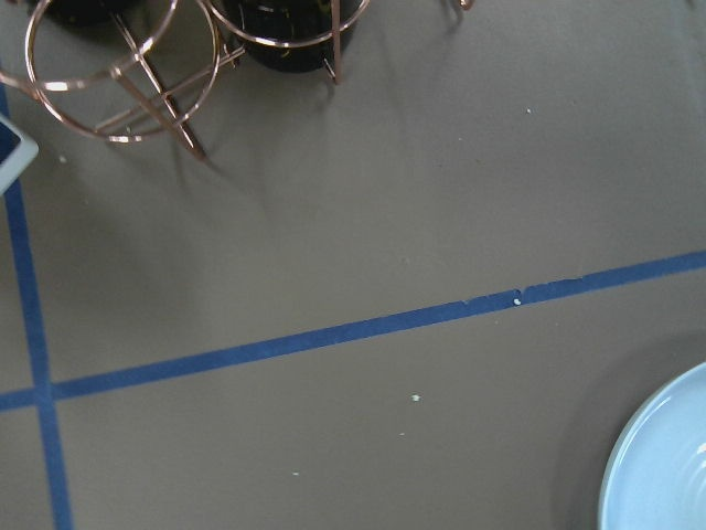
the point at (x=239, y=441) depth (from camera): 0.279 m
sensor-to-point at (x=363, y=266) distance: 0.289 m
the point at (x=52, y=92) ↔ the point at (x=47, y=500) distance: 0.224 m
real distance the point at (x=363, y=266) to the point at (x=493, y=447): 0.124 m
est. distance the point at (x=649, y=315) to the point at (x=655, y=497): 0.102 m
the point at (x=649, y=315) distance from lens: 0.293 m
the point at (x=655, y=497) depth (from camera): 0.285 m
